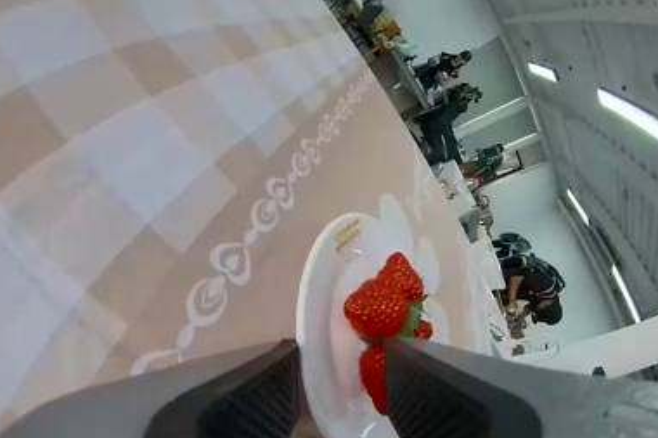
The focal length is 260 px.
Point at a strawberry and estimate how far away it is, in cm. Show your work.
Location: (397, 270)
Opposite edges: (386, 261), (423, 292)
Apparent size = sqrt((423 - 386)^2 + (292 - 261)^2) = 48 px
Actual size: about 2.9 cm
Distance = focal length * actual size / apparent size = 260 * 2.9 / 48 = 15.7 cm
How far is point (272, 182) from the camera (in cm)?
14.1
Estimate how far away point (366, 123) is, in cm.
28.2
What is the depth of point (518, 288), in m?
2.333
